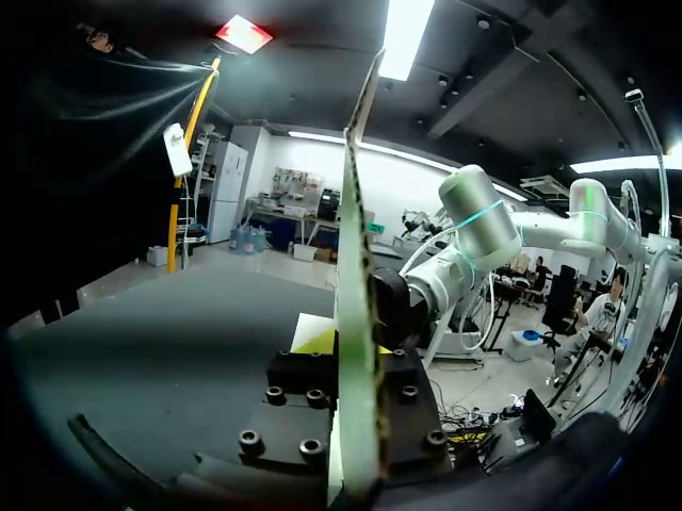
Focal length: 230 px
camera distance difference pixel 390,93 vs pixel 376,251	1.55 m
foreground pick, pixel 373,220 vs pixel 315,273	pixel 315,273
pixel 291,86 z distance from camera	3.37 m
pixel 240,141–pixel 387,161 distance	3.35 m
